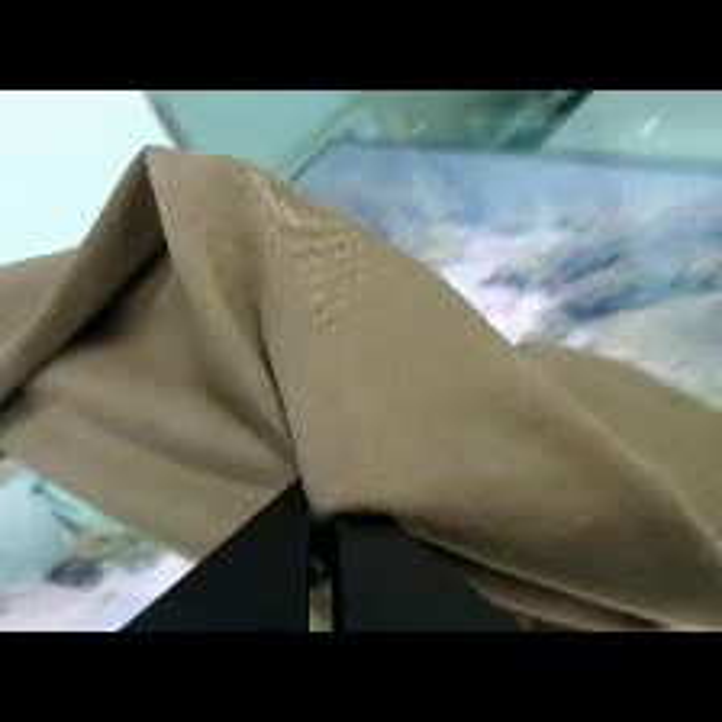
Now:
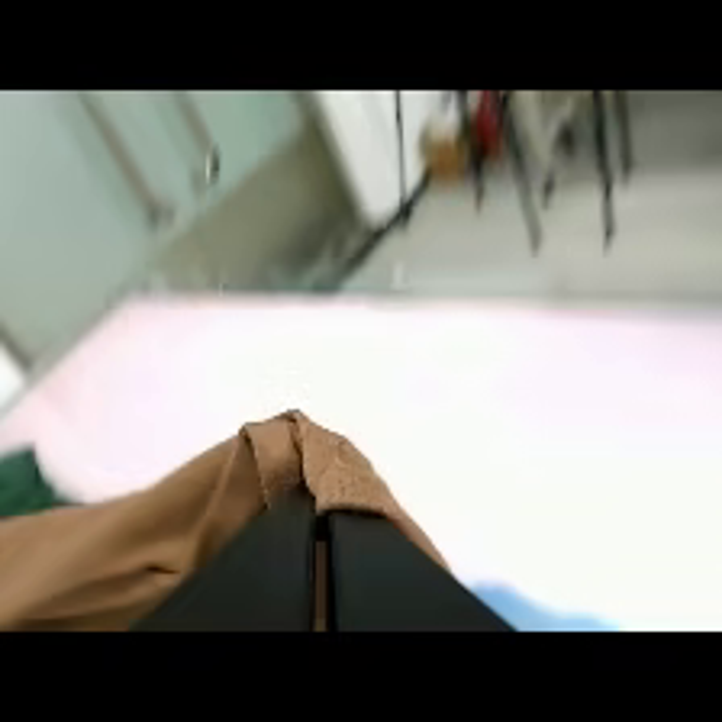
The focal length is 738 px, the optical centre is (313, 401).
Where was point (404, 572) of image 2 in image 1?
on the gripper
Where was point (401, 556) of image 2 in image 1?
on the gripper
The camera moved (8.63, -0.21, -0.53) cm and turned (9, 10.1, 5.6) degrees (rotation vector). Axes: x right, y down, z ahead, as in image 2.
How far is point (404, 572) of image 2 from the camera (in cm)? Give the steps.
In image 1: it moves with the camera, so can't triangulate
Depth by eye: about 14.1 cm
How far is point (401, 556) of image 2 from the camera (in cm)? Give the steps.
In image 1: it moves with the camera, so can't triangulate
Depth by eye: about 14.9 cm
